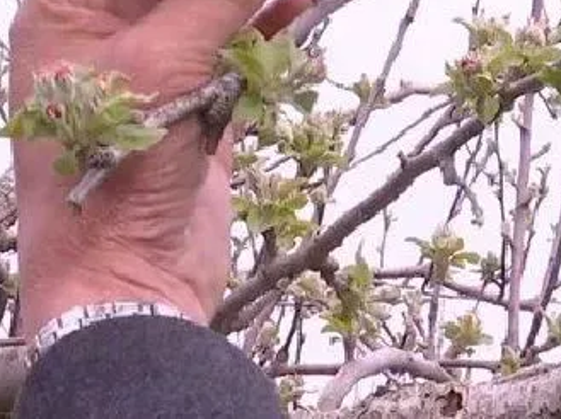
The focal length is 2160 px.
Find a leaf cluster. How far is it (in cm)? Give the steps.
Location: (82, 116)
Endpoints: (14, 113), (166, 132)
Size in the image = sqrt((166 - 14)^2 + (132 - 113)^2) = 153 px
Actual size ≈ 5.2 cm
Depth = focal length * actual size / size in the image = 2160 * 5.2 / 153 = 73.4 cm
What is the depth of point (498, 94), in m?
0.850
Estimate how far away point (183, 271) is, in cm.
85.6
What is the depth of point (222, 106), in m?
0.769
